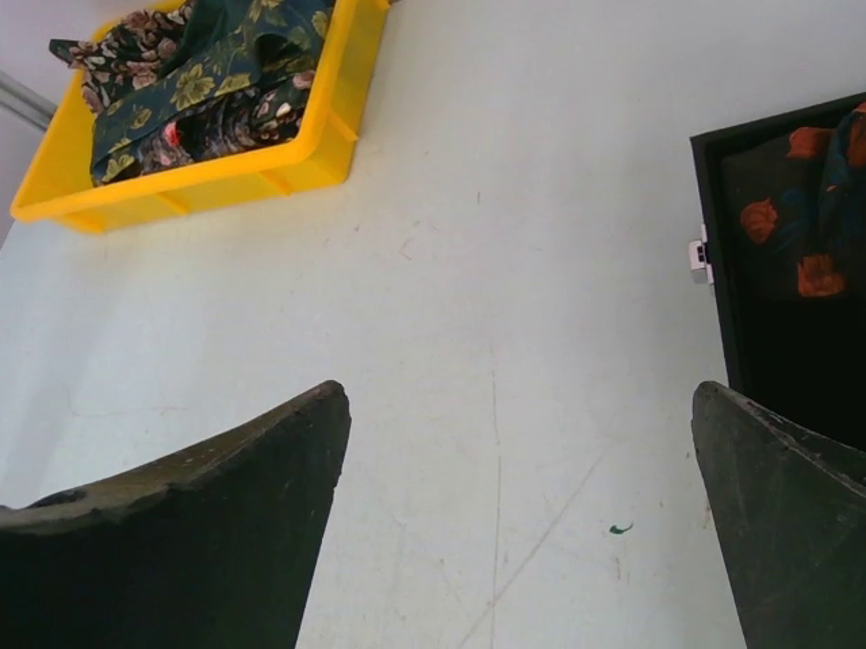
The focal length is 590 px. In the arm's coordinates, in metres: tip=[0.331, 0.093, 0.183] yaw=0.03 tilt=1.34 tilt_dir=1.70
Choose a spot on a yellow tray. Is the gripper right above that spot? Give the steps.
Yellow tray: pixel (306, 162)
Where the gripper would land: (657, 494)
Offset right in the image ~ -0.229 m
Offset up in the image ~ 0.254 m
Image right, in the arm's axes = (cos(yaw), sin(yaw)) = (cos(0.03), sin(0.03)) = (1.000, 0.030)
Image up, in the arm's axes = (-sin(yaw), cos(yaw)) = (-0.030, 1.000)
Move = offset right * image right + offset up * image up = -0.229 * (1.000, 0.030) + 0.254 * (-0.030, 1.000) = (-0.237, 0.247) m
New position = tip + move = (0.331, 0.093) + (-0.237, 0.247) = (0.094, 0.340) m
Length of the move = sqrt((-0.237)**2 + 0.247**2) = 0.342 m
Lined up (within 0.02 m)? 0.342 >= 0.02, so no
